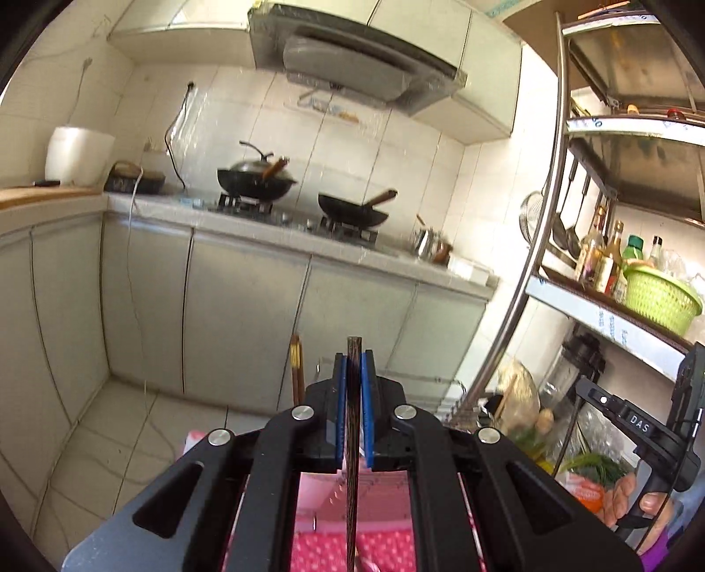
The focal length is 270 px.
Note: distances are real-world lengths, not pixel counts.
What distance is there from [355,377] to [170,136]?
5.085ft

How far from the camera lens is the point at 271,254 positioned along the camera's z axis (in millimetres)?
820

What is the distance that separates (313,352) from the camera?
967mm

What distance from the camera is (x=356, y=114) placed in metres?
1.23

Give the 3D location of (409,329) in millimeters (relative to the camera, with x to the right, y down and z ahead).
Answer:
(219, 152, 1035)

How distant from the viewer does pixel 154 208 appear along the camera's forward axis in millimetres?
662

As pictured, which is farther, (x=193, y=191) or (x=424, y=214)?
(x=424, y=214)

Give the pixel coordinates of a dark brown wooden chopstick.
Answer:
(352, 462)

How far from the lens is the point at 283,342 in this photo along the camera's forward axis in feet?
3.04

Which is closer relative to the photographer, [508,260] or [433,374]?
[508,260]

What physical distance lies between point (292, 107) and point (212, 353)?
1214 millimetres

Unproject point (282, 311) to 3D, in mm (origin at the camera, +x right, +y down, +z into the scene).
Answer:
(-237, 72, 887)

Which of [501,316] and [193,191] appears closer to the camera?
[501,316]

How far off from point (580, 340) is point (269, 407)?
3.698 feet

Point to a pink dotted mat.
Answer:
(317,550)

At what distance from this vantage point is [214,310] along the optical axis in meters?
0.83

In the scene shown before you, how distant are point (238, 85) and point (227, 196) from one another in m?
0.71

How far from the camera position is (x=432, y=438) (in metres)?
0.07

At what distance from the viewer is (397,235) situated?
1500mm
